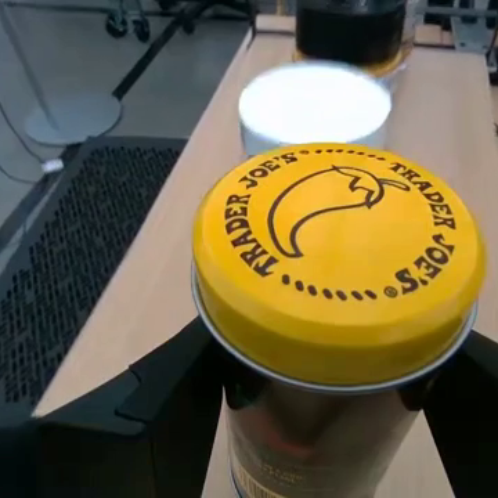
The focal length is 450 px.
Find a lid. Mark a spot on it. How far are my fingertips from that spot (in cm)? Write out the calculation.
Where the fingertips would meet: pixel (324, 332), depth ≈ 11.0 cm
Lid: pixel (339, 251), depth ≈ 6.6 cm
Forward = object depth − fingertip depth = 6.6 − 11.0 = -4.4 cm
Right of the fingertips ≈ -0.2 cm
Down from the fingertips ≈ -1.9 cm
Distance = √(forward² + right² + down²) = √((-4.4)² + (-0.2)² + (-1.9)²) = 4.8 cm
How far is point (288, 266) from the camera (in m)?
0.064
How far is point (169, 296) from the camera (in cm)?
21.6
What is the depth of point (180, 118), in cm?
196.0
